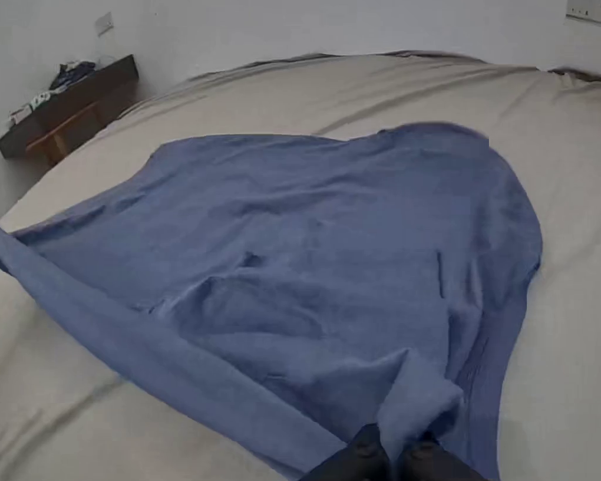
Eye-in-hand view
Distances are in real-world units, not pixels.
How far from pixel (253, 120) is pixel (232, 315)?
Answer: 53.4 cm
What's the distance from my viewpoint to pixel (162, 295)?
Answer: 30.7 cm
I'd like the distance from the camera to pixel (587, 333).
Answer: 18.0 cm
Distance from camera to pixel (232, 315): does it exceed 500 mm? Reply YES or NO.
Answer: NO
